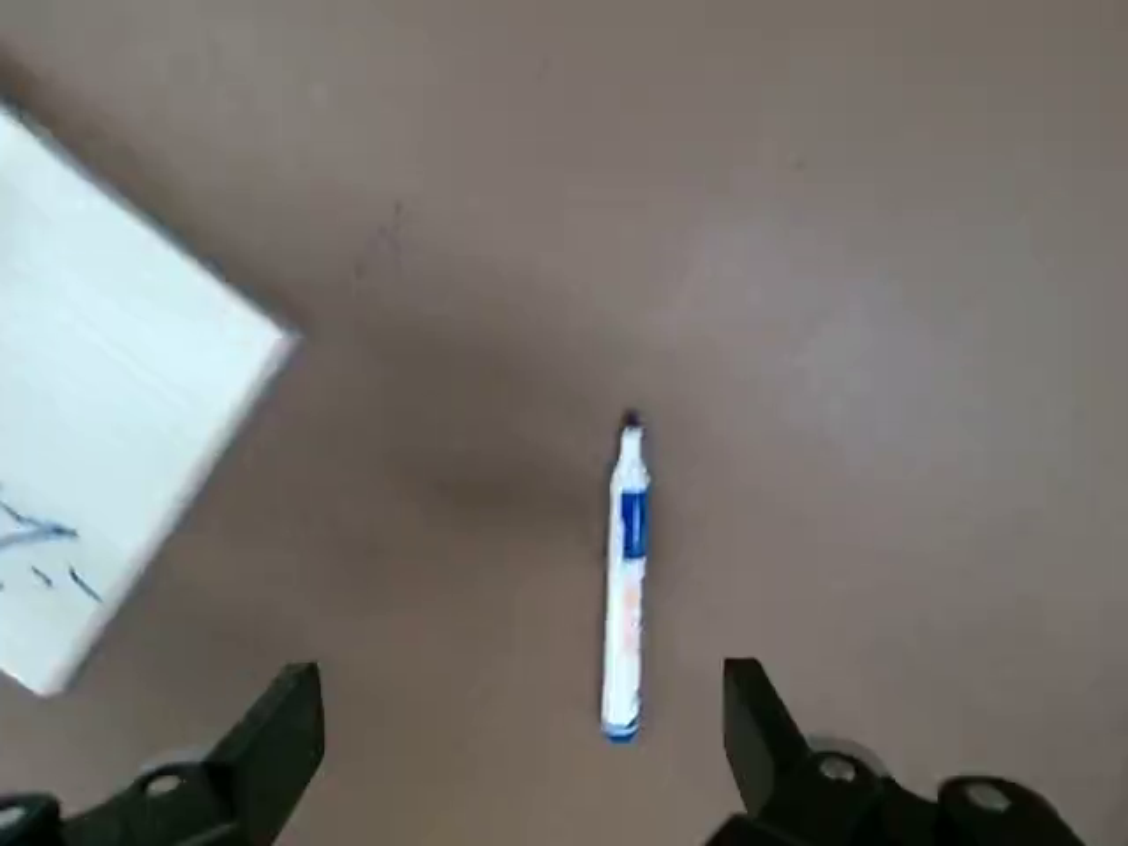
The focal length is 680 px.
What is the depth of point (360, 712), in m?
0.30
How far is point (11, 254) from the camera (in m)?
0.28
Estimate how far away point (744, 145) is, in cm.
25.5
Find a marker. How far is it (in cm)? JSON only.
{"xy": [623, 580], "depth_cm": 27.1}
